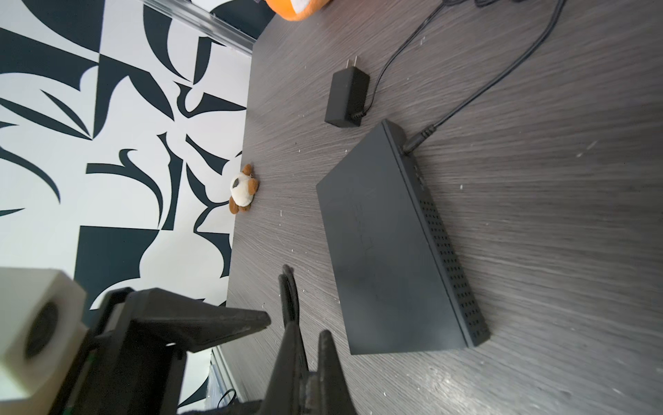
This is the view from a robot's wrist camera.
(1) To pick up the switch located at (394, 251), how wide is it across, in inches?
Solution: approx. 4.1 inches
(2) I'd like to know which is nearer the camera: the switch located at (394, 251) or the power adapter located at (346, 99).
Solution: the switch
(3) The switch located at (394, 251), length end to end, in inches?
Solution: approx. 6.2 inches
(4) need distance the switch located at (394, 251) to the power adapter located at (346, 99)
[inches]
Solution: approx. 5.9 inches
